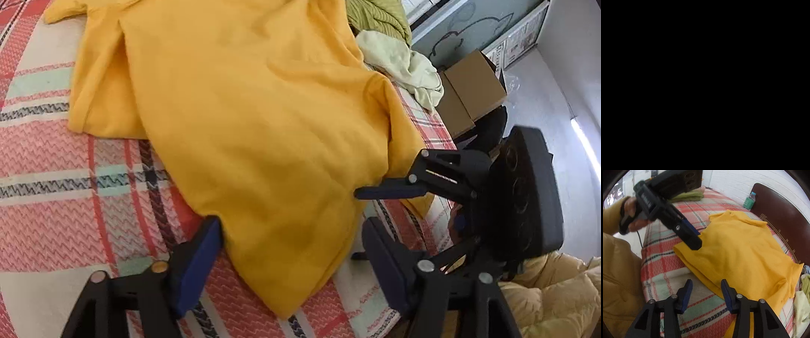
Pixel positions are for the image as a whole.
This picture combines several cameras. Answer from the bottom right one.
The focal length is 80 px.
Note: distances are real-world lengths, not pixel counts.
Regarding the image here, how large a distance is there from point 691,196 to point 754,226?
0.34 m

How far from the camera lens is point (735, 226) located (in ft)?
0.76

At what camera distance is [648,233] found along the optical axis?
18.6cm

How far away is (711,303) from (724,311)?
0.03 meters

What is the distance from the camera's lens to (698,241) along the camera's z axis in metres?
0.12

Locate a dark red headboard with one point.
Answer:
[784,221]

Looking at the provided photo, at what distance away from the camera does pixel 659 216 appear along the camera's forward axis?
0.278ft

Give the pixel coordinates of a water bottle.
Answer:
[749,201]

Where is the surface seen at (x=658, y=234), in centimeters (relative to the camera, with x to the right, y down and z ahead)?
(-13.9, -7.6, 18.8)

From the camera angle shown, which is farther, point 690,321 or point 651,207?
point 690,321

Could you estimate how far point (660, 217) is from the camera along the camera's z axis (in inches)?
3.42

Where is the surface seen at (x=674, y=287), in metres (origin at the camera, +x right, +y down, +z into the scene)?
(-0.058, 0.049, 0.129)

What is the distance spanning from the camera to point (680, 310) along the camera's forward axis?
2.53 inches

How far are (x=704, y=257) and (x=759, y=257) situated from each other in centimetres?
14.3

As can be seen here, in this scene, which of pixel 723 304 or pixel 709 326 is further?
pixel 723 304

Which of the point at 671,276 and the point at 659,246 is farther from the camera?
the point at 659,246

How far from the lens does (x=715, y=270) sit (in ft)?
0.49

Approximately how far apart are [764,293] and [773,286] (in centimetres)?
4.0

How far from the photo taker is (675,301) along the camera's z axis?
71mm
